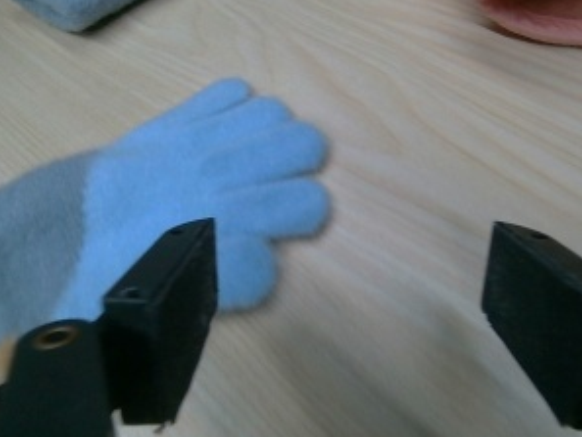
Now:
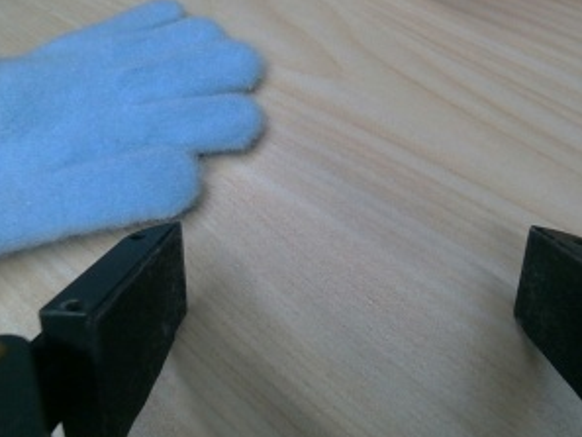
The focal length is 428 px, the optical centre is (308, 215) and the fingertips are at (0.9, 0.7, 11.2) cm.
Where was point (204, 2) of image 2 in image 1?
[267, 76]
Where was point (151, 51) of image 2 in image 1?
[225, 137]
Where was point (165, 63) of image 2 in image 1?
[239, 150]
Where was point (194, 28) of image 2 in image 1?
[262, 109]
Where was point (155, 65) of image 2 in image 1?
[230, 152]
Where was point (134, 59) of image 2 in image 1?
[210, 147]
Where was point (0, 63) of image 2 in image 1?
[98, 159]
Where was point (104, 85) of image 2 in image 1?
[186, 175]
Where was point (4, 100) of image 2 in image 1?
[104, 195]
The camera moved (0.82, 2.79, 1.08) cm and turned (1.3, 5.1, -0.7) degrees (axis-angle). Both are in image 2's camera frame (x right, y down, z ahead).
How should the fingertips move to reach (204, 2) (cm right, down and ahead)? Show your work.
Match in image 1: (267, 76)
Lens distortion: small
Without the rotation = (267, 76) rotated by (-1.3, -5.1, 0.7) degrees = (230, 84)
Shift in y = 84 - 2 = 82 px
Pixels from centre = 84 - 215 = -131 px
Depth = (focal length * move down - pixels from centre * move ahead) / shift = (428 * 2.79 - (-131) * 1.08) / 82 = (1194.12 - (-141.48)) / 82 = 1335.6 / 82 = 16.3 cm
Right of the camera = (x - centre x) * depth / focal length = (204 - 308) * 16.3 / 428 = -4.0 cm
Down from the camera = (y - centre y) * depth / focal length = (2 - 215) * 16.3 / 428 = -8.1 cm
From the fingertips = (right, down, depth) - fingertips = (-4.0, -8.1, 16.3) - (0.9, 0.7, 11.2) = (-4.9, -8.8, 5.1) cm
Between the fingers? no
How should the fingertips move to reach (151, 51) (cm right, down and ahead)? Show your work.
Match in image 1: (225, 137)
Lens distortion: small
Without the rotation = (225, 137) rotated by (-1.3, -5.1, 0.7) degrees = (186, 144)
Shift in y = 144 - 51 = 93 px
Pixels from centre = 144 - 215 = -71 px
Depth = (focal length * move down - pixels from centre * move ahead) / shift = (428 * 2.79 - (-71) * 1.08) / 93 = (1194.12 - (-76.68)) / 93 = 1270.8 / 93 = 13.7 cm
Right of the camera = (x - centre x) * depth / focal length = (151 - 308) * 13.7 / 428 = -5.0 cm
Down from the camera = (y - centre y) * depth / focal length = (51 - 215) * 13.7 / 428 = -5.2 cm
From the fingertips = (right, down, depth) - fingertips = (-5.0, -5.2, 13.7) - (0.9, 0.7, 11.2) = (-5.9, -5.9, 2.5) cm
Between the fingers? no
